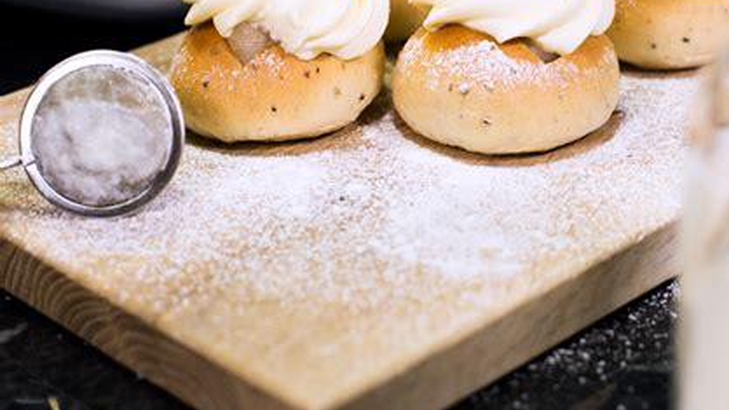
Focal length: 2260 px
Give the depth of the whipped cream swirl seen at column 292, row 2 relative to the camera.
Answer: Maybe 0.803 meters.
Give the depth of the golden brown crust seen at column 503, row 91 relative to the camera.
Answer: Maybe 0.799 meters.
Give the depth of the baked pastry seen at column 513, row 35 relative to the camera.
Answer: Maybe 0.804 meters.
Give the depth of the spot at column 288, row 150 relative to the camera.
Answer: Maybe 0.818 meters.
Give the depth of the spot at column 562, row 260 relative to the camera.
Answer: Maybe 0.730 meters.
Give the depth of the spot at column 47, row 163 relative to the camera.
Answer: Maybe 0.758 meters.
